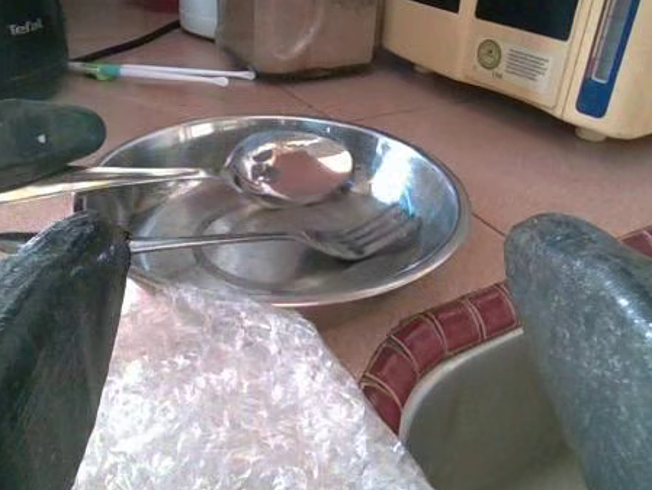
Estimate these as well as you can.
**Question:** From where this photo was taken, how far away is the spoon seen at (265,166)?
**Answer:** Its depth is about 28.1 centimetres.

**Question:** Range to point (590,482)?
**Answer:** Depth: 7.9 centimetres.

**Question:** I need to know: is point (401,368) nearer the camera than point (587,262) is?
**Answer:** Nope.

**Question:** How far is point (587,262) away from the spoon seen at (265,166)?
**Answer:** Straight line: 21.6 centimetres.

**Question:** Who is nearer to the camera, point (481,105) or point (164,176)?
**Answer:** Point (164,176) is in front.

**Question:** Camera-to-point (604,108) range?
**Answer:** Roughly 32.9 centimetres.

**Question:** Roughly how far is point (401,368) from point (53,378) in the actual scene?
**Answer:** Around 16.0 centimetres.

